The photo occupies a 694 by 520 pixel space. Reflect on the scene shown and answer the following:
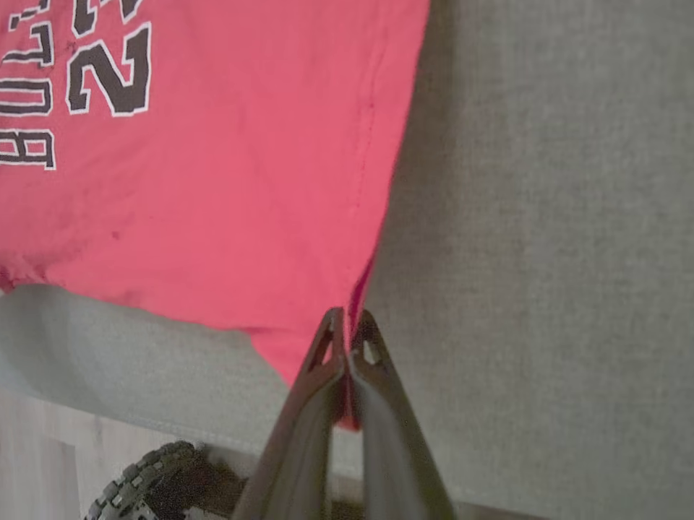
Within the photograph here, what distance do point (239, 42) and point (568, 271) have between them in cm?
16.2

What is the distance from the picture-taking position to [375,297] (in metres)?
0.14

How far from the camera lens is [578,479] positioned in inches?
5.26

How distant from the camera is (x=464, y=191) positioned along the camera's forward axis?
0.13 m

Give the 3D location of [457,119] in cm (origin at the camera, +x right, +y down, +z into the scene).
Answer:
(3.8, -4.8, 12.6)

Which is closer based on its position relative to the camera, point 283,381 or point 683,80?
point 683,80

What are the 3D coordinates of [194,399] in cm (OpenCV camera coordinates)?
(-8.6, 7.8, 19.4)

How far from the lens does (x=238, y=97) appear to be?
166 millimetres

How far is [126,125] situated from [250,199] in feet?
0.29

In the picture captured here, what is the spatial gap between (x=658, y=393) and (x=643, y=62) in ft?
0.35

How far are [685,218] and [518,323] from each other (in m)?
0.06

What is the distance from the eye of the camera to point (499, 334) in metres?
0.13

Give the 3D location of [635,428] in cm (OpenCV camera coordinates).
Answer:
(10.4, 6.0, 12.1)

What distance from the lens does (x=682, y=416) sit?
0.12 metres

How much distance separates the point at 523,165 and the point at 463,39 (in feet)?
0.15

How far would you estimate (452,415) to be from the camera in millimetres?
143

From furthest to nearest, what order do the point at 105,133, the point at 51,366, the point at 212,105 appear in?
1. the point at 51,366
2. the point at 105,133
3. the point at 212,105

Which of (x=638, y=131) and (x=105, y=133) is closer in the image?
(x=638, y=131)

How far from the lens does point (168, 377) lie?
0.20m

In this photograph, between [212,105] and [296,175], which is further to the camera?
[212,105]

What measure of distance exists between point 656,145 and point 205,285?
7.10 inches

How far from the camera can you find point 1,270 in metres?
0.22

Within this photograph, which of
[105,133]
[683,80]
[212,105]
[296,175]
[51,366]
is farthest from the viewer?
[51,366]
